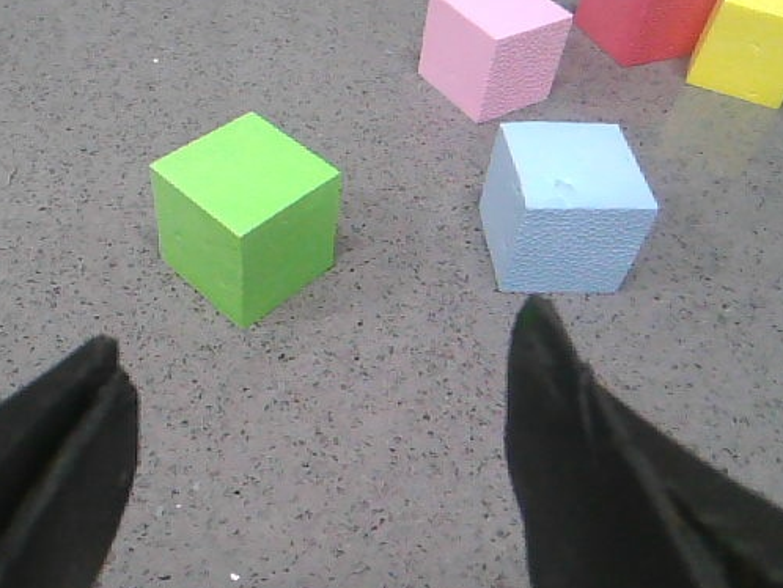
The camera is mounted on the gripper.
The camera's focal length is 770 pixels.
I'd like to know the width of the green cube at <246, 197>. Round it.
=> Around 9 cm across.
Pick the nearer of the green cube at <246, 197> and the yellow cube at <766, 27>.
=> Closer: the green cube
